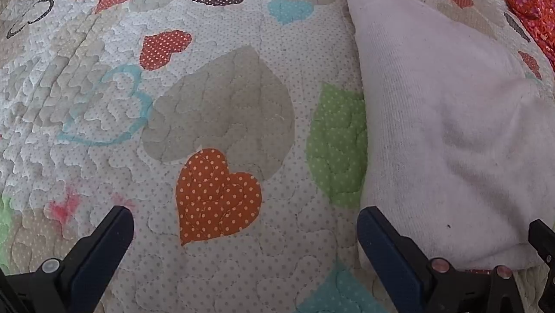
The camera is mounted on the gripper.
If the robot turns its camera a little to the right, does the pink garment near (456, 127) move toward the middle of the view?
Yes.
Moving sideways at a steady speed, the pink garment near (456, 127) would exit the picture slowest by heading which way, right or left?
Left.
